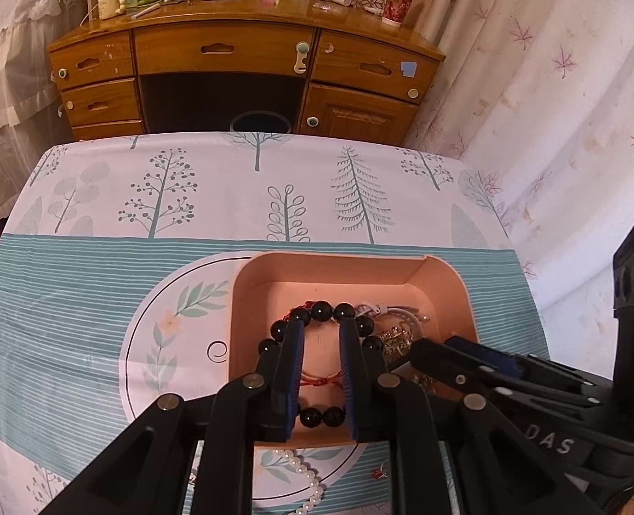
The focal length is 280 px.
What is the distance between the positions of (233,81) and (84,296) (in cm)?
68.0

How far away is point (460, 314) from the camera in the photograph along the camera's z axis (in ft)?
0.672

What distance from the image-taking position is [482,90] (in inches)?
19.31

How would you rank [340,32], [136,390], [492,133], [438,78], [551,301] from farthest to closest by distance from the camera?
[438,78] > [340,32] > [492,133] > [551,301] > [136,390]

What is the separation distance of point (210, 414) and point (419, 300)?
0.217 meters

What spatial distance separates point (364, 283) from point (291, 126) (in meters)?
0.707

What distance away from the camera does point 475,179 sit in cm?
37.2

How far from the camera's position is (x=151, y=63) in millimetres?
535

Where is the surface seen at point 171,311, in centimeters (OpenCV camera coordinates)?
(-11.6, 4.4, 20.1)

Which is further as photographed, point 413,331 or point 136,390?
point 413,331

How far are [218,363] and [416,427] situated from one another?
0.168m

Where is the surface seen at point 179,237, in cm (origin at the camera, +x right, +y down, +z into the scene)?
(-12.4, -1.8, 23.4)

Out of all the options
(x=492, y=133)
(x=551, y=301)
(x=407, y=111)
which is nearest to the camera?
(x=551, y=301)

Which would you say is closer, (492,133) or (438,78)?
(492,133)

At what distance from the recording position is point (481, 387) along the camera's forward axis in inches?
4.07

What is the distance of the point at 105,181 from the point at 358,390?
1.083 feet

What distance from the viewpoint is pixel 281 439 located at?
6.5cm

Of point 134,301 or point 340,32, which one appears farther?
point 340,32

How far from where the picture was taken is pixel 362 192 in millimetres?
303

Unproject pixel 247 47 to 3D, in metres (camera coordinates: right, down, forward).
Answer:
(-0.179, -0.525, 0.549)

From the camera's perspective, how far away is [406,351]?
0.685 feet

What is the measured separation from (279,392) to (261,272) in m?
0.139

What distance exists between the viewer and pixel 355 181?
31.1 centimetres
